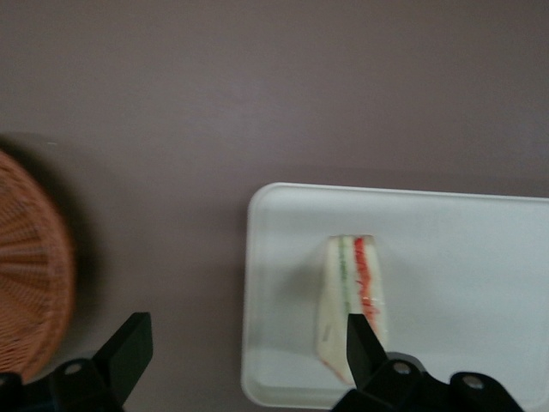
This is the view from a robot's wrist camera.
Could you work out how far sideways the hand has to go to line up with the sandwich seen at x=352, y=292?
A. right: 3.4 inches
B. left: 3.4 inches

A

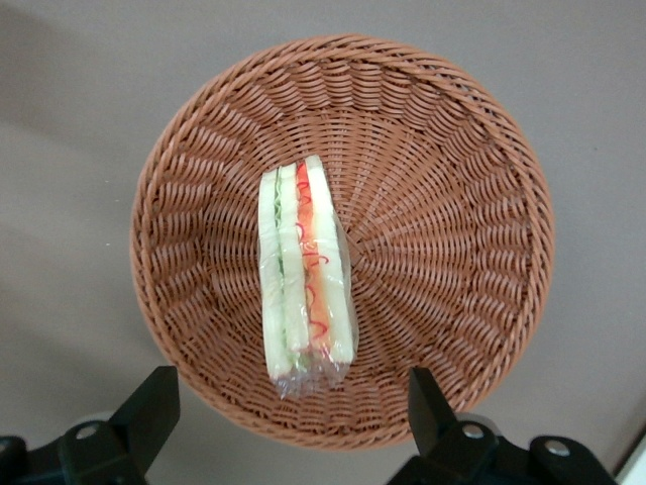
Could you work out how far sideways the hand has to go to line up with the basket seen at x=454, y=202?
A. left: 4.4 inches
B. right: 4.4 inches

B

